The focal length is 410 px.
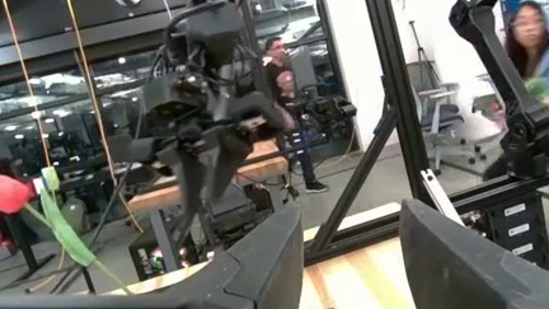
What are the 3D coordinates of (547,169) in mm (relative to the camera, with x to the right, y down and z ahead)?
(547, 31, 769)

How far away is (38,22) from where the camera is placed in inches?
172.05

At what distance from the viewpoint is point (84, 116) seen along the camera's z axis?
14.743 ft

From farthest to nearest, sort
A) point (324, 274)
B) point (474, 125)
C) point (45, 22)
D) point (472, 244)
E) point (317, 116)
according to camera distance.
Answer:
point (45, 22), point (474, 125), point (317, 116), point (324, 274), point (472, 244)

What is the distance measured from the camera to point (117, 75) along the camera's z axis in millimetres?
4448

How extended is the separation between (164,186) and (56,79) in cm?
297.7

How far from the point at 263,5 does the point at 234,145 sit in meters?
4.645

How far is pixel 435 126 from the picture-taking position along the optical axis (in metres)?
3.952

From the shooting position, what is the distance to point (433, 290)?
8.1 centimetres

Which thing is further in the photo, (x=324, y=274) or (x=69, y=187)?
(x=69, y=187)

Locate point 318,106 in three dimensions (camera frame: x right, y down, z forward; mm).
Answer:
(238, -259, 2188)

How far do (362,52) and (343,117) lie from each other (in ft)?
8.928

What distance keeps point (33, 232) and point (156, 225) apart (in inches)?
110.25

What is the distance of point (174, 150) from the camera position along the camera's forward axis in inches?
18.85

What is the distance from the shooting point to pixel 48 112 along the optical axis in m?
4.476

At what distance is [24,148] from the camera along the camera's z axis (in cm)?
451.3

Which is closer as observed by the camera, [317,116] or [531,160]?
[531,160]

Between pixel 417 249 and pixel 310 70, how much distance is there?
192.36 inches

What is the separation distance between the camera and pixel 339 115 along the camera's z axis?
81.67 inches

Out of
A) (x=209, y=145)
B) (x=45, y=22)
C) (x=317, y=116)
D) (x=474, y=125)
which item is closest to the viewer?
(x=209, y=145)

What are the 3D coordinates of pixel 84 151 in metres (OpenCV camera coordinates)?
(-1.981, -0.030, 4.541)

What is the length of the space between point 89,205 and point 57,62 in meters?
1.497

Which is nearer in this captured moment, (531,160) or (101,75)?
(531,160)
